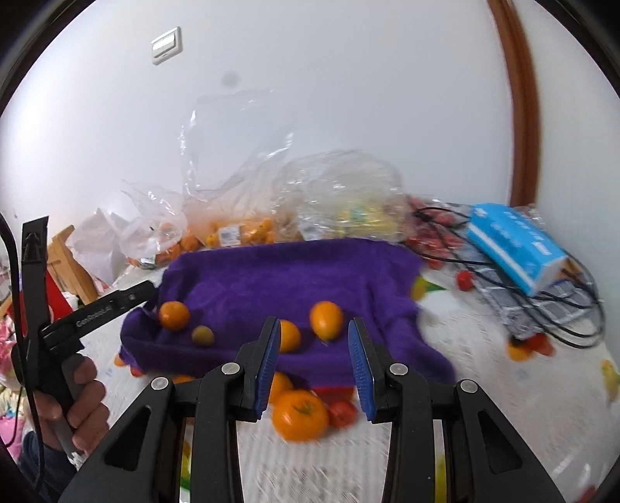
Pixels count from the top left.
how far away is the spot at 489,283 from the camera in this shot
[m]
Maybe 0.250 metres.
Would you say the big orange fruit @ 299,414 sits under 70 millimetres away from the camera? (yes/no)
no
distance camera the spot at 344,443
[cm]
Roughly 14.9 centimetres.
